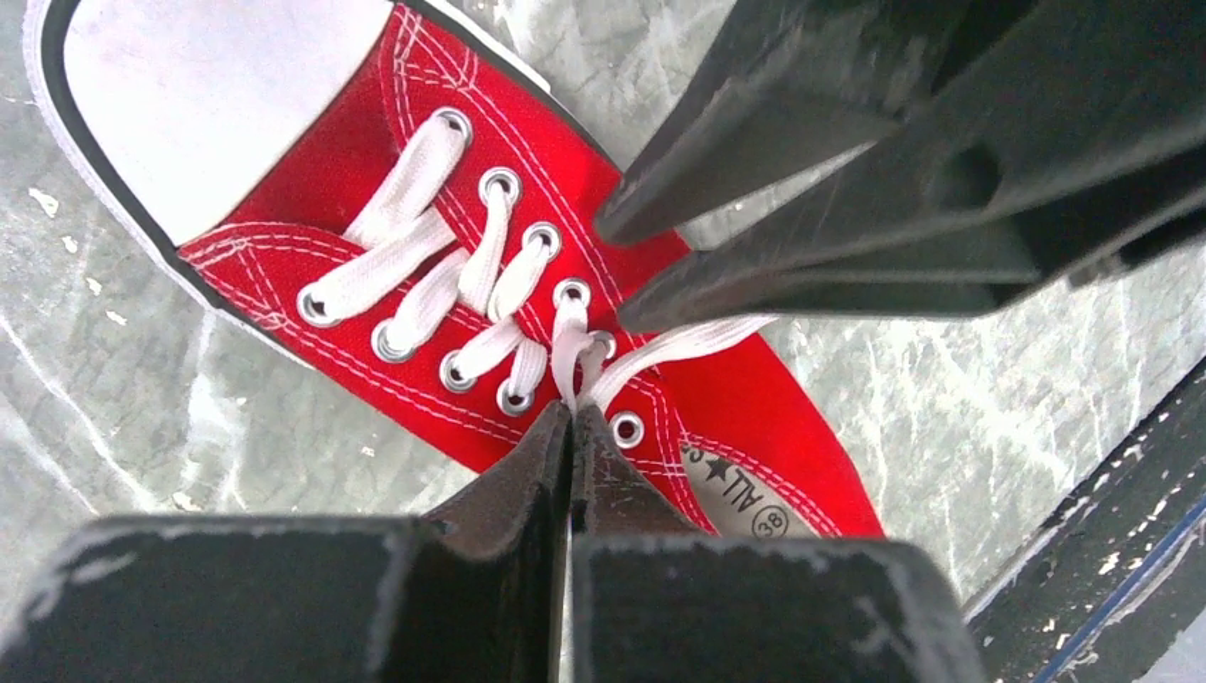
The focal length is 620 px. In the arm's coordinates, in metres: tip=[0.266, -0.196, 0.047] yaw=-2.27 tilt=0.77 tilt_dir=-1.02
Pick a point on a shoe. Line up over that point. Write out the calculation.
Shoe: at (353, 174)
Spot straight below the gripper: (542, 380)
Gap right in the picture ≈ -0.048 m
Gap up in the picture ≈ 0.056 m
Picture right, in the arm's axes = (cos(yaw), sin(yaw)) = (cos(-2.27), sin(-2.27)) = (-0.644, -0.765)
Picture up, in the arm's axes = (-sin(yaw), cos(yaw)) = (0.765, -0.644)
Move = gap right × picture right + gap up × picture up = -0.048 × (-0.644, -0.765) + 0.056 × (0.765, -0.644) = (0.074, 0.001) m
Target = tip + move = (0.266, -0.196) + (0.074, 0.001) = (0.340, -0.195) m
Length of the move = √(0.074² + 0.001²) = 0.074 m
Lined up before moving (within 0.02 m)? 0.074 ≥ 0.02, so no
